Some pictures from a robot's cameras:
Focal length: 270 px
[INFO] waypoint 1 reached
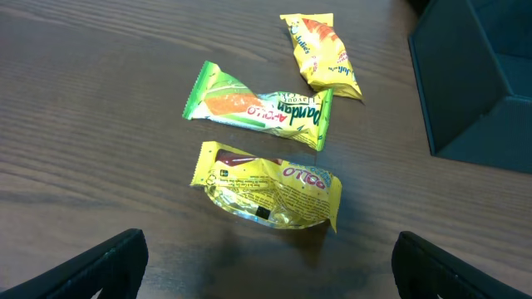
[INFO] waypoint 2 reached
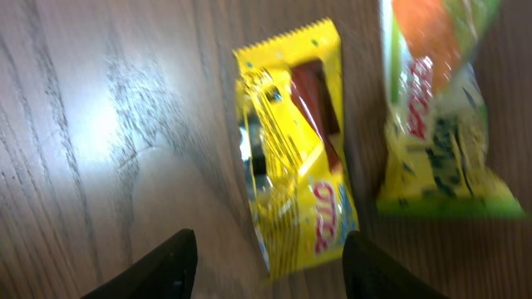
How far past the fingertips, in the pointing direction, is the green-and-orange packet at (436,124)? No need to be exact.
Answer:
4 cm.
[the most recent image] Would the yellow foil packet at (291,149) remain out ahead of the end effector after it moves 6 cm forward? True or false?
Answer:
False.
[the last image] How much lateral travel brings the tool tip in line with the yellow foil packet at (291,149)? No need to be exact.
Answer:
Right: 1 cm.
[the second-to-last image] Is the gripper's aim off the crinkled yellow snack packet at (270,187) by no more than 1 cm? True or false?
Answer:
False.
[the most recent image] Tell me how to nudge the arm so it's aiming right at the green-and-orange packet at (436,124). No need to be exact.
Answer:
Right: 7 cm; up: 3 cm.
